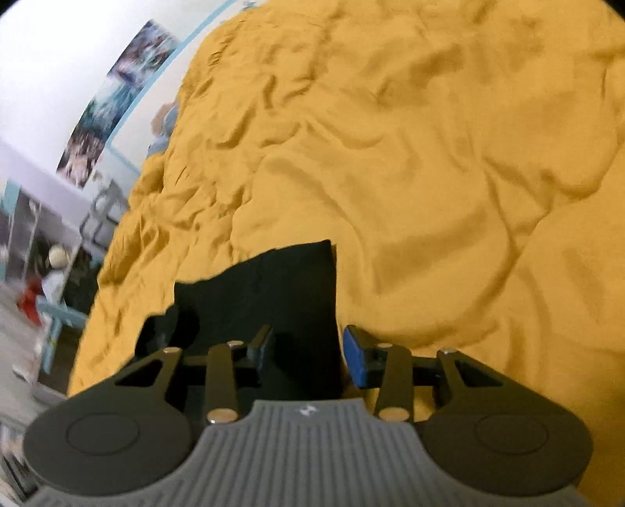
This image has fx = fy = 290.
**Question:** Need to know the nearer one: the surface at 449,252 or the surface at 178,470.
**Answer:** Of the surface at 449,252 and the surface at 178,470, the camera is closer to the surface at 178,470.

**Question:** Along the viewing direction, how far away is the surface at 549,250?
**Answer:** The surface at 549,250 has a depth from the camera of 90 mm.

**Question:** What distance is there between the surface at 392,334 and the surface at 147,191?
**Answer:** The distance from the surface at 392,334 to the surface at 147,191 is 1012 mm.

